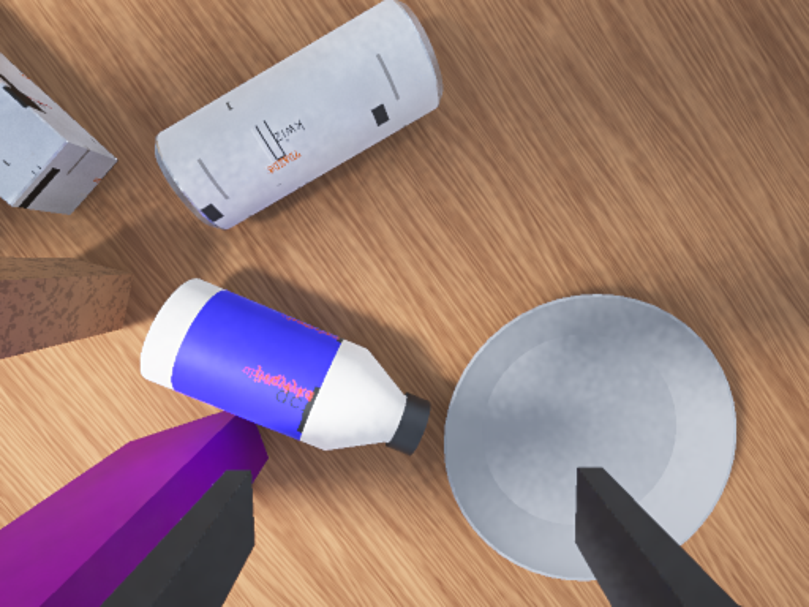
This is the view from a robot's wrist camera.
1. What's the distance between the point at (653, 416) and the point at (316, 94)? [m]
0.253
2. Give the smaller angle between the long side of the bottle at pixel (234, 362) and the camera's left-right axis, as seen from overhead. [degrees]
23
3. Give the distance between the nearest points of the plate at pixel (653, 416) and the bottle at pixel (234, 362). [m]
0.012
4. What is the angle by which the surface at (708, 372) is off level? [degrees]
38
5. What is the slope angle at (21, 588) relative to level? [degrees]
90
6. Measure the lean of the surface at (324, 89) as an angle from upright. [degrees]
85
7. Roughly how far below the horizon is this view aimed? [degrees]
85
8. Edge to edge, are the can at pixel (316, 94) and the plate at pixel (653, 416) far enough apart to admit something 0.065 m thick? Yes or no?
Yes
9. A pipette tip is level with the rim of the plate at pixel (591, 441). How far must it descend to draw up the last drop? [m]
0.015
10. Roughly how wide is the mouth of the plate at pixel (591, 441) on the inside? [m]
0.161
